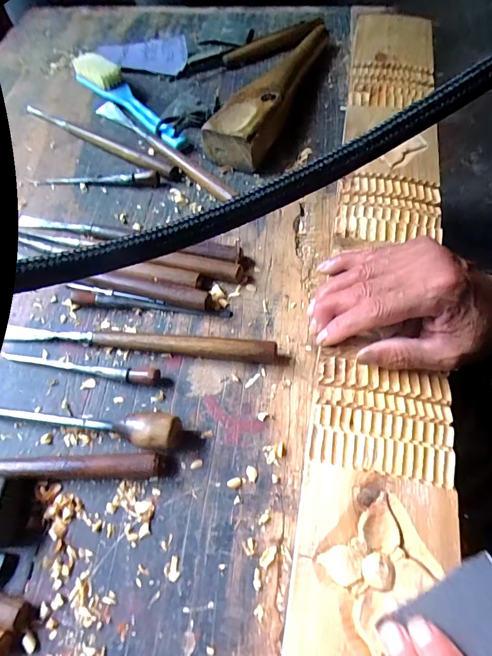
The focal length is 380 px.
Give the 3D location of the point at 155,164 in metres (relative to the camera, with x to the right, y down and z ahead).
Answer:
(-0.105, -0.190, 0.439)

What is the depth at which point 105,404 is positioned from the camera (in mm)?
322

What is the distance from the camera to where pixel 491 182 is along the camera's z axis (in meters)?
1.053

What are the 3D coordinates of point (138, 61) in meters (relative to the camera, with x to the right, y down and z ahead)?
(-0.159, -0.395, 0.564)

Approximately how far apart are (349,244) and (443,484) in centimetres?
20.7

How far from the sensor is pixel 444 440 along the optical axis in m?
0.271

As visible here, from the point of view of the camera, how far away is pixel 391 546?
237 millimetres

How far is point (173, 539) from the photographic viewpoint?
27.2 cm

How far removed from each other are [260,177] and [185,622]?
0.413 meters

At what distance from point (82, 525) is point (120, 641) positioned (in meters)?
0.077

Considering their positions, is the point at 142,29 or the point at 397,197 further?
the point at 142,29

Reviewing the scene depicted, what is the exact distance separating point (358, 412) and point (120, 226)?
12.21 inches

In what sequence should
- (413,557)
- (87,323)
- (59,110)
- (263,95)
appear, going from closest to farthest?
(413,557), (87,323), (263,95), (59,110)

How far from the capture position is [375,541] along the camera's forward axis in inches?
9.42

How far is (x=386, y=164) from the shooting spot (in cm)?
39.2

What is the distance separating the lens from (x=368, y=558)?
235 millimetres

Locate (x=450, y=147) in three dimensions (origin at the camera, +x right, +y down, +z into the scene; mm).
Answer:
(582, -513, 1080)

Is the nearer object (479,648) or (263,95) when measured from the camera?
(479,648)

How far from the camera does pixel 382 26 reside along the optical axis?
1.737ft

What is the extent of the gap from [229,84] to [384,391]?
48.6 centimetres

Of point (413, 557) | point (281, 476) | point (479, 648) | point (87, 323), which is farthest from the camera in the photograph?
point (87, 323)

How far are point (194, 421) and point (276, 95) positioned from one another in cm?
37.9

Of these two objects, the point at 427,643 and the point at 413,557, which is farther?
the point at 413,557
